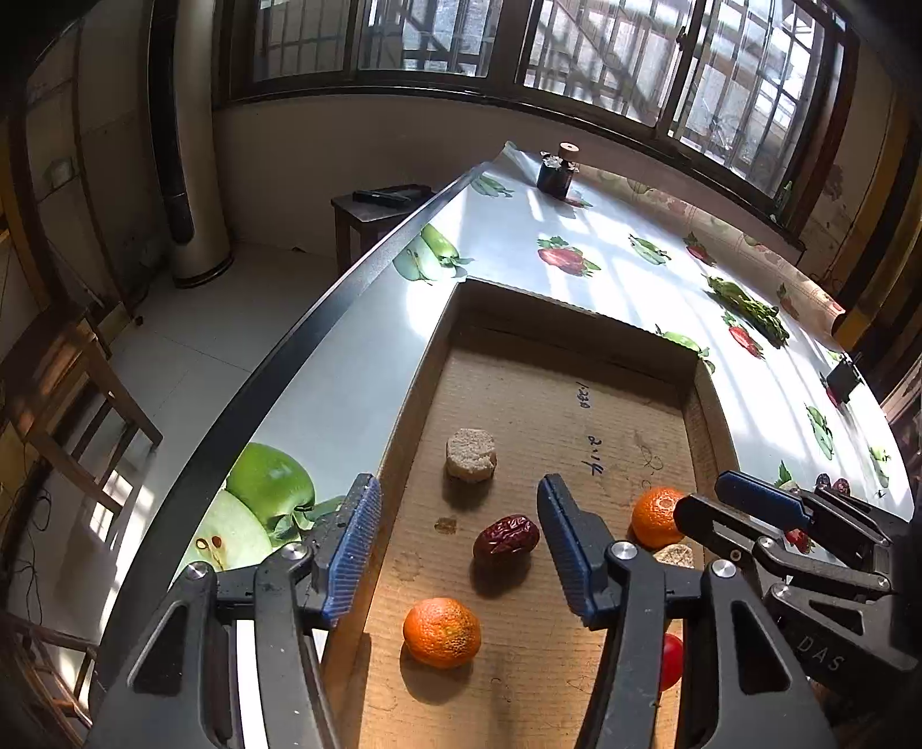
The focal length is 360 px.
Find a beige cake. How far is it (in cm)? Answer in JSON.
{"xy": [471, 454], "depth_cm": 17.5}
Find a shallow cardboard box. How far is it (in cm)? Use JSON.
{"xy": [567, 316], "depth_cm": 24.3}
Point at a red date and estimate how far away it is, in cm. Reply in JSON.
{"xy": [506, 541], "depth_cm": 14.6}
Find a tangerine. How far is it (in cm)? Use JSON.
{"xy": [442, 632], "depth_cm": 11.1}
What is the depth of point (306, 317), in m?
0.241
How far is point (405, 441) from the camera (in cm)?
16.9
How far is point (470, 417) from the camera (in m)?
0.209
